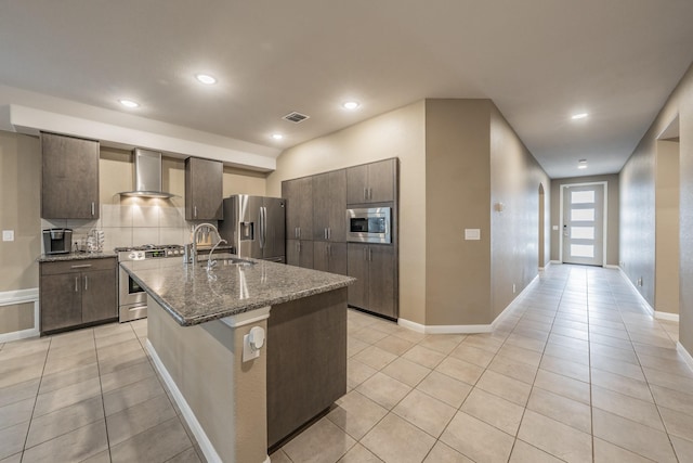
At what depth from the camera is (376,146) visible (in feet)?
12.2

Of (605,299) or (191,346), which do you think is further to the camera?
(605,299)

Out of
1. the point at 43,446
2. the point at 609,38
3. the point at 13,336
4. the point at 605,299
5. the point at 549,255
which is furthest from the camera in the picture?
the point at 549,255

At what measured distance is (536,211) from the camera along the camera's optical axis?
5.91m

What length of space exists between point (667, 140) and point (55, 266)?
7863 mm

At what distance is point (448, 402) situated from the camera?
78.2 inches

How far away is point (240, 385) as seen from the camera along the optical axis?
1.28 meters

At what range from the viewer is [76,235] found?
145 inches

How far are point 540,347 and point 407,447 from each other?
2121 millimetres

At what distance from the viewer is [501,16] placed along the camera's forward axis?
193cm

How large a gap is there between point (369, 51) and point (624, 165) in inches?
303

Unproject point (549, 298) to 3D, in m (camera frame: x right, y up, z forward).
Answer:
(3.53, -1.17, 4.66)

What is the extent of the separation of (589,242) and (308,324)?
985 cm

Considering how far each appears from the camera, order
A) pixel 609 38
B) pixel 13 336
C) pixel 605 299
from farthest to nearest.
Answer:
1. pixel 605 299
2. pixel 13 336
3. pixel 609 38

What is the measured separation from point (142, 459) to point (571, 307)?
5.38 metres

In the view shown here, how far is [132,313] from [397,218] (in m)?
3.83

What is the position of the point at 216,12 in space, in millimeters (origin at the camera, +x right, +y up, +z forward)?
(-919, 1541, 1889)

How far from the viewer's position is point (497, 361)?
2.56m

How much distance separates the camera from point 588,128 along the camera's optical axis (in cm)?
412

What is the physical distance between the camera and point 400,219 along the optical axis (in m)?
3.44

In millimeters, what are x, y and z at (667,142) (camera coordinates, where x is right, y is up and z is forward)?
(4270, 1181, 3566)

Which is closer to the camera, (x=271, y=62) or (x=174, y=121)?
(x=271, y=62)

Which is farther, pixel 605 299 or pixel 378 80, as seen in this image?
pixel 605 299
